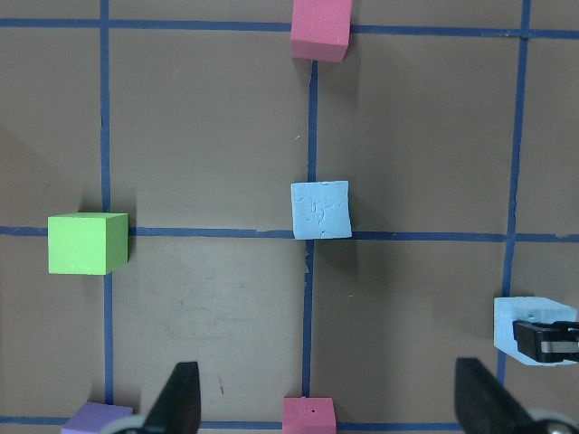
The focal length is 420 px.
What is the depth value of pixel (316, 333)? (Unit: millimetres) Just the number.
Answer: 510
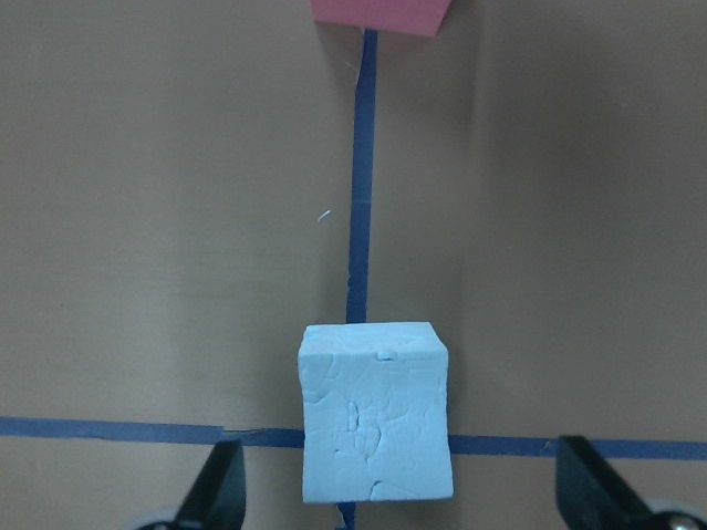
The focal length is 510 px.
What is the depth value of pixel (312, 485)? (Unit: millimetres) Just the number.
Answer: 192
